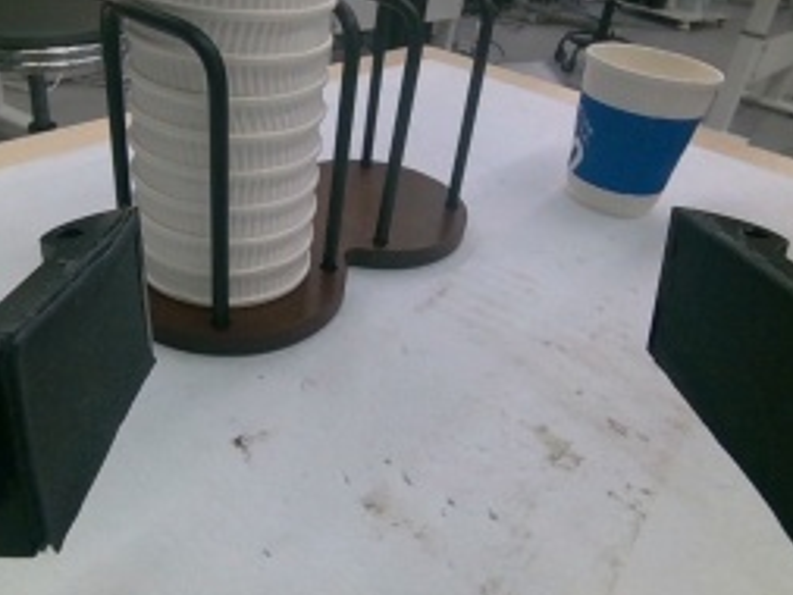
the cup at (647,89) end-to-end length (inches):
4.3
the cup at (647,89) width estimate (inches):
2.4
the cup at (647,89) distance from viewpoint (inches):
15.1
